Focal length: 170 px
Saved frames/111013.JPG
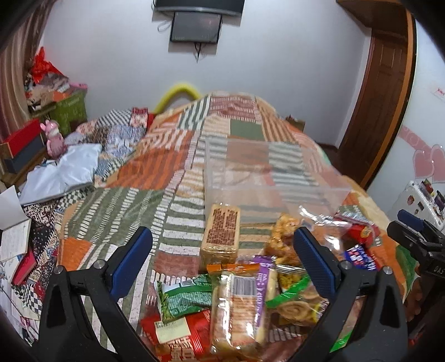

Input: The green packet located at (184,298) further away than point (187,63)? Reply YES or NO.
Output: NO
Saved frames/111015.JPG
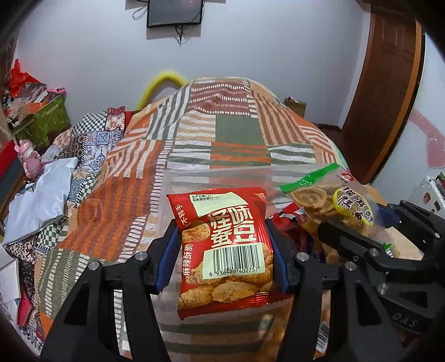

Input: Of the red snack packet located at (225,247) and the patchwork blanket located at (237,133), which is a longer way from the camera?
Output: the patchwork blanket
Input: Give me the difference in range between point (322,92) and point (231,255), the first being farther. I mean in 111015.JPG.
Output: 1.436 m
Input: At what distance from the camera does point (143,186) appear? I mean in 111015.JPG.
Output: 0.270 m
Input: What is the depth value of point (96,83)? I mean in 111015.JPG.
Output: 0.960 m
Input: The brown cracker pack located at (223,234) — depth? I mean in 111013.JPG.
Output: 0.175 m
